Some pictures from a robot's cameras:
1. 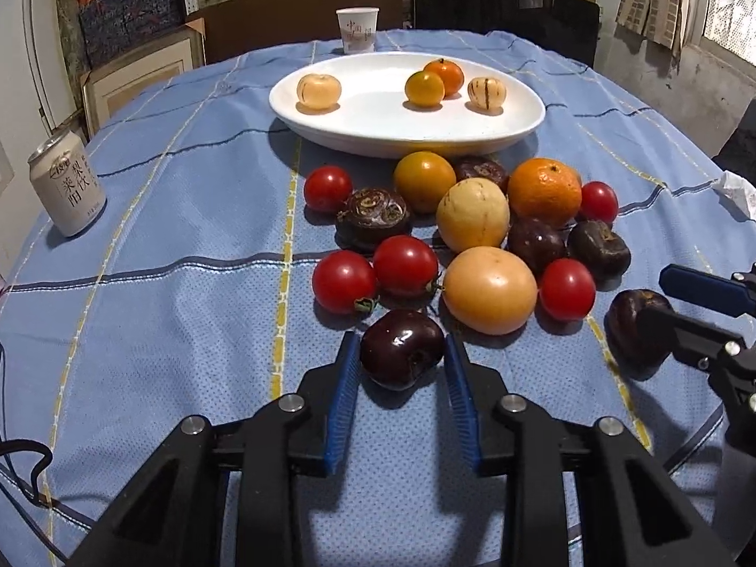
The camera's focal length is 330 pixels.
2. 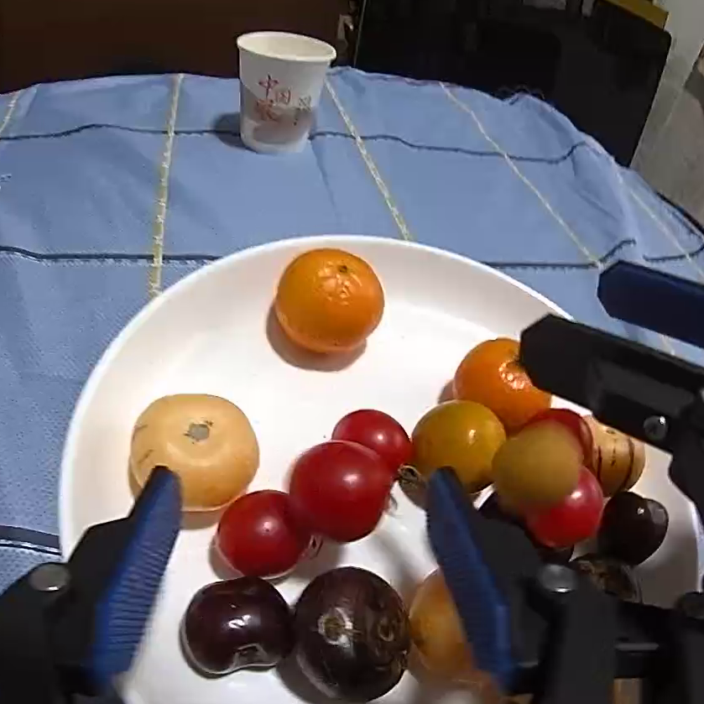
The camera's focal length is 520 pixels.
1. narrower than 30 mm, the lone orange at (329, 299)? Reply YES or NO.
NO
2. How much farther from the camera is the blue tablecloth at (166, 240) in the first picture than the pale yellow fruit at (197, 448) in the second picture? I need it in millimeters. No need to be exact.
27
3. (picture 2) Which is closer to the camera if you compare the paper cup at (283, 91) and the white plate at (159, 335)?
white plate
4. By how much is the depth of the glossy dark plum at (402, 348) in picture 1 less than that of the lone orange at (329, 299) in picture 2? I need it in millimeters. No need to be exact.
96
